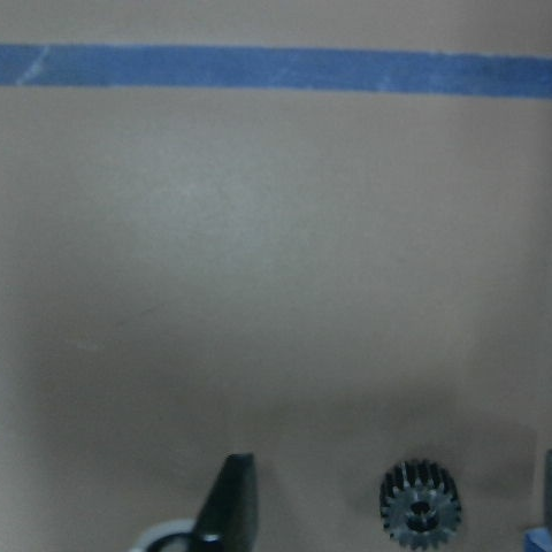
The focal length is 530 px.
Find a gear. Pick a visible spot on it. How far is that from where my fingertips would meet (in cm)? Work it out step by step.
Where the fingertips would meet: pixel (397, 469), depth ≈ 16.0 cm
Gear: pixel (420, 506), depth ≈ 14.8 cm
Ahead = object depth − fingertip depth = 14.8 − 16.0 = -1.2 cm
Right of the fingertips ≈ 0.5 cm
Down from the fingertips ≈ 0.6 cm
Straight-line distance = √(ahead² + right² + down²) = √((-1.2)² + 0.5² + 0.6²) = 1.4 cm
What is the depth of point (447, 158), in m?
0.136
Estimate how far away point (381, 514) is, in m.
0.150
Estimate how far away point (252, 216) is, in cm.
13.9
